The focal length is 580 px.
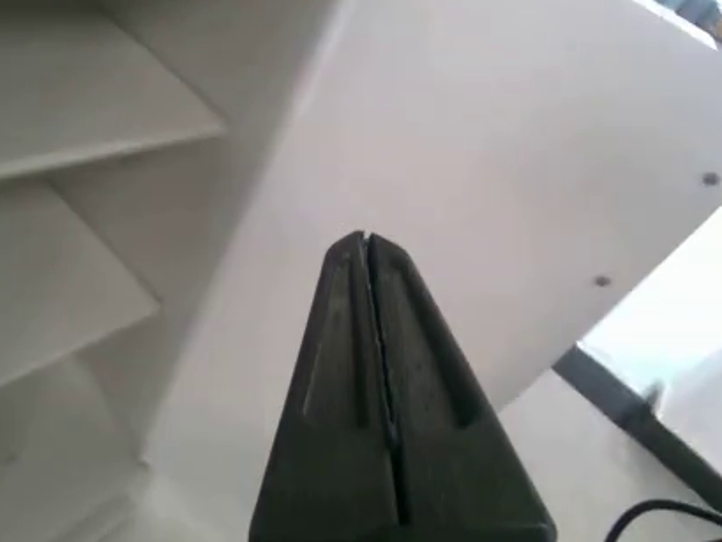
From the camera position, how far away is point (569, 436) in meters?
1.419

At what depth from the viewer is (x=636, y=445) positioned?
1.524 metres

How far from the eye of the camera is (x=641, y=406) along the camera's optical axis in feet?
5.012

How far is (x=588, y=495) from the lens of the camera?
1303mm

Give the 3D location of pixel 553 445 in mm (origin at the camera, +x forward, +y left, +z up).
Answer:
(1363, -442, -406)

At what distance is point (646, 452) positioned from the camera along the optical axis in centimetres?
152.6

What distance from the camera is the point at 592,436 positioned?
1464 millimetres

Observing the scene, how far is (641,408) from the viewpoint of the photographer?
1.528 m

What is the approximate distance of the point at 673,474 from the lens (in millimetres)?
1509

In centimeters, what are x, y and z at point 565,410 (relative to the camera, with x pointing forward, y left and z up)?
(148.8, -51.3, -35.3)

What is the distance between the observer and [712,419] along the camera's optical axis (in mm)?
1432
